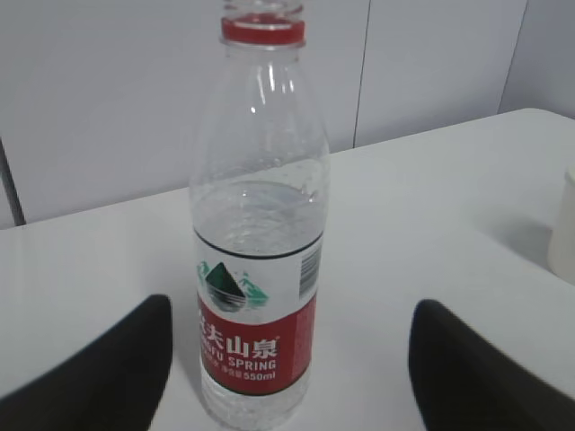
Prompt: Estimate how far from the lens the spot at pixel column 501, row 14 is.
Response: 674 millimetres

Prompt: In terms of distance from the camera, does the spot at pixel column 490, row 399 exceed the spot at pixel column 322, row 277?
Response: no

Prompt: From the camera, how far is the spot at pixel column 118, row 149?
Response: 440 millimetres

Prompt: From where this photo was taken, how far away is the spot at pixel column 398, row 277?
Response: 364 millimetres

